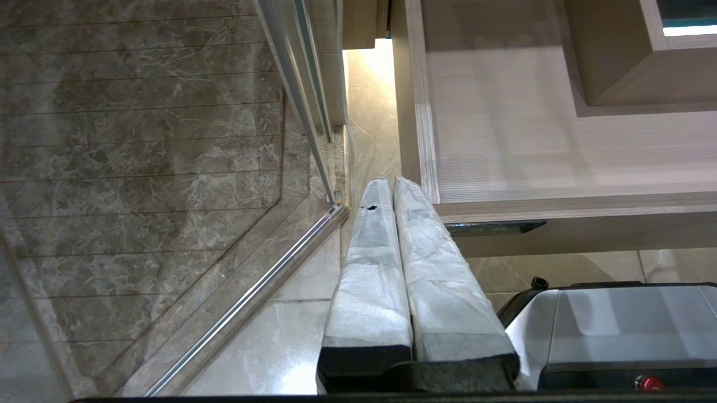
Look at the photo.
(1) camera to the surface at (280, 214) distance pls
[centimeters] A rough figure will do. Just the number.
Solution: 56
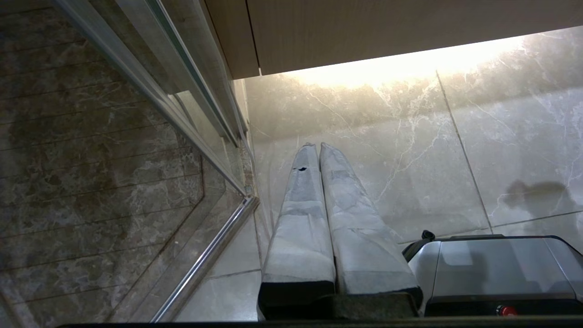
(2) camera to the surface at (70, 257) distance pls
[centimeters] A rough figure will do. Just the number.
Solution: 55
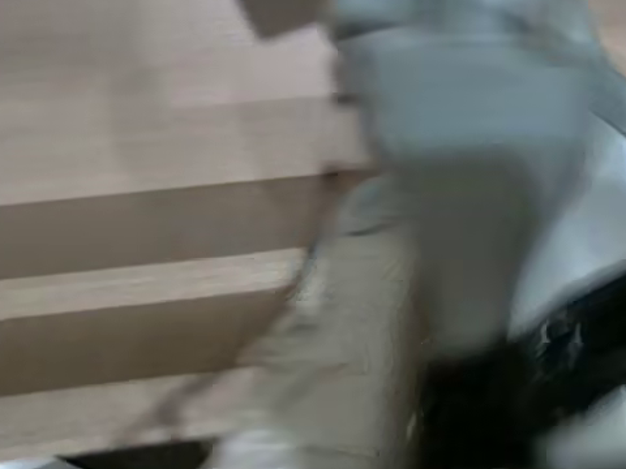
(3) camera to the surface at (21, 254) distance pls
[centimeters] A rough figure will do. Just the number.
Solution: 42
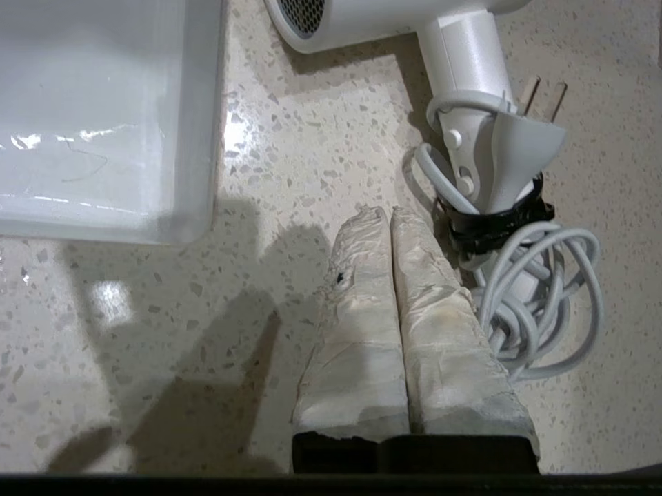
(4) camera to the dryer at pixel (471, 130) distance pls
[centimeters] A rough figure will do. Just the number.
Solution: 19
